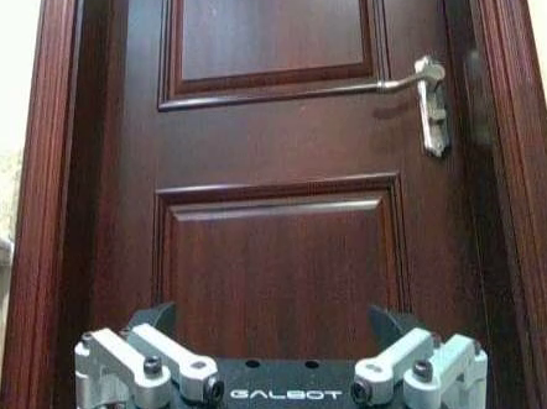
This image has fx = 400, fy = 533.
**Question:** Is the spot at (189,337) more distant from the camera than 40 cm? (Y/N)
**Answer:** Y

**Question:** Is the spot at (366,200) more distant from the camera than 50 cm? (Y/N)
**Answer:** Y

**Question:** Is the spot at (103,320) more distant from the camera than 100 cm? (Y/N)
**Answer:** N

